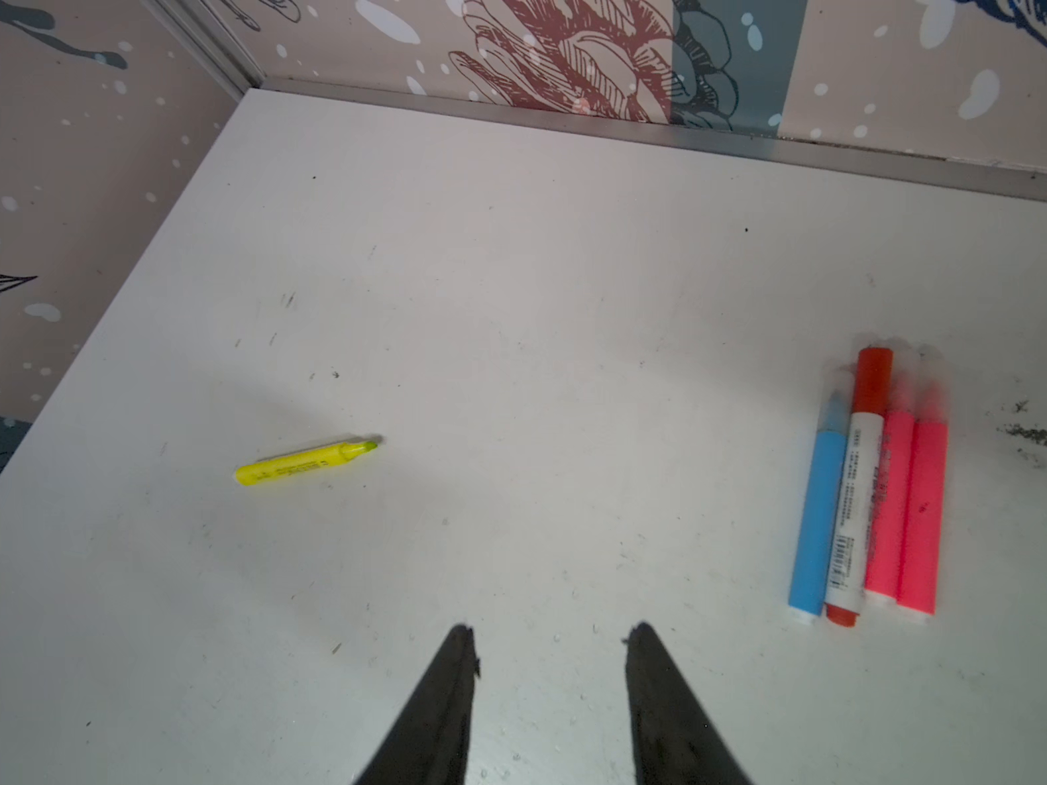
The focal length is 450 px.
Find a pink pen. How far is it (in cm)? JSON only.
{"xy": [921, 542], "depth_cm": 22.8}
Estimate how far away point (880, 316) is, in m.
0.278
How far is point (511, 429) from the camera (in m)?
0.318
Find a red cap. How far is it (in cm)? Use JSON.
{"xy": [873, 382], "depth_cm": 25.4}
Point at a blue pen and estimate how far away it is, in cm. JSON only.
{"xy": [806, 597], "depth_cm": 23.4}
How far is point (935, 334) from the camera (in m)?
0.267
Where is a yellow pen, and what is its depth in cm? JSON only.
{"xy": [338, 454], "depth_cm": 33.5}
